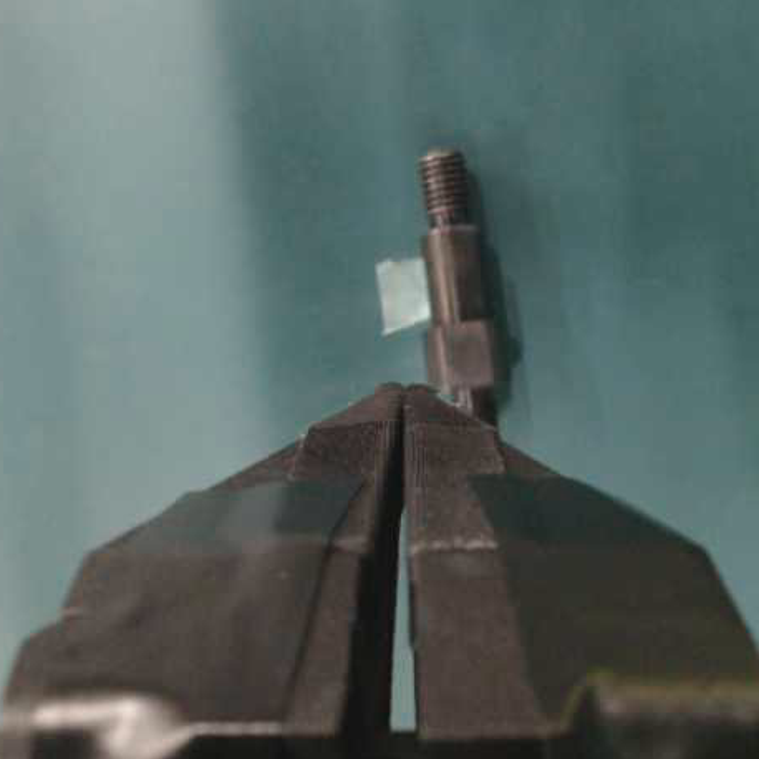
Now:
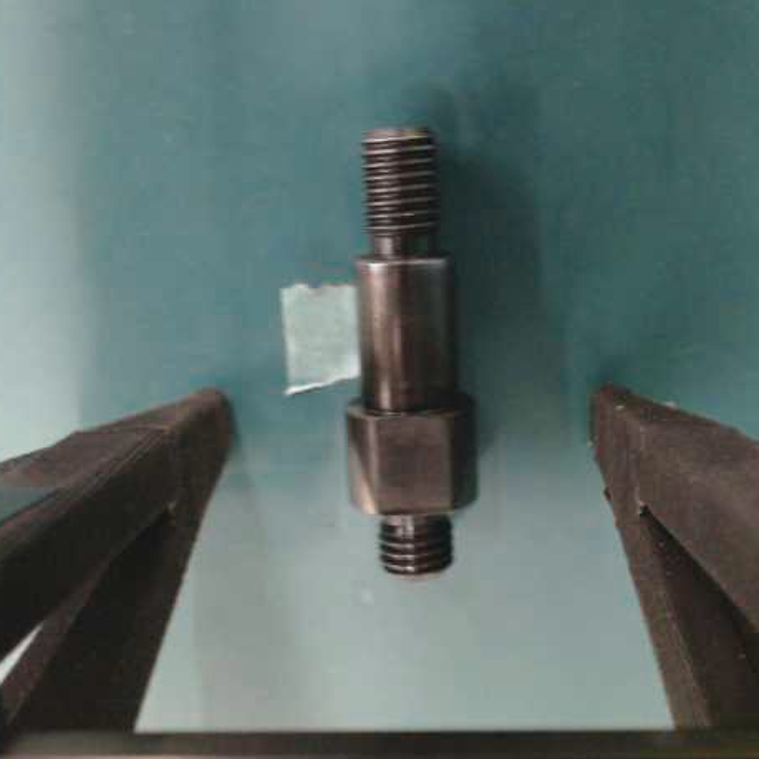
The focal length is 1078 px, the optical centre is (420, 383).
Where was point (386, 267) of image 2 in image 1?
[440, 232]
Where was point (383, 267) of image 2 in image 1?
[438, 233]
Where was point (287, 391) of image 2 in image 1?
[384, 332]
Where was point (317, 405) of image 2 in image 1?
[404, 338]
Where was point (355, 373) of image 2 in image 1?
[426, 314]
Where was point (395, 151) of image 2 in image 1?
[439, 163]
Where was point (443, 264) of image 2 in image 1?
[474, 229]
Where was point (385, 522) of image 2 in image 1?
[453, 394]
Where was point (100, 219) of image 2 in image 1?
[261, 231]
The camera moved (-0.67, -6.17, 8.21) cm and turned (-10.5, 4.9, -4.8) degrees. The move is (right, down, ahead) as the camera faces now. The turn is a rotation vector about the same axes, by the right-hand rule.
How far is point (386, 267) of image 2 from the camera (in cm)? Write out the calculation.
Match in image 1: (440, 232)
Lens distortion: small
Corrected for the turn = (440, 232) rotated by (10.5, -4.9, 4.8) degrees = (368, 21)
Disparity in y = 21 − 267 = -246 px
Pixels from centre = 21 − 383 = -362 px
Depth = (focal length × move down − pixels from centre × move ahead) ÷ disparity = (1078 × (-6.17) − (-362) × 8.21) ÷ (-246) = (-6651.26 − (-2972.02)) ÷ (-246) = -3679.24 ÷ (-246) = 15.0 cm
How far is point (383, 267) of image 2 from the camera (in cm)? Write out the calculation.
Match in image 1: (438, 233)
Lens distortion: small
Corrected for the turn = (438, 233) rotated by (10.5, -4.9, 4.8) degrees = (366, 22)
Disparity in y = 22 − 267 = -245 px
Pixels from centre = 22 − 383 = -361 px
Depth = (focal length × move down − pixels from centre × move ahead) ÷ disparity = (1078 × (-6.17) − (-361) × 8.21) ÷ (-245) = (-6651.26 − (-2963.81)) ÷ (-245) = -3687.45 ÷ (-245) = 15.1 cm
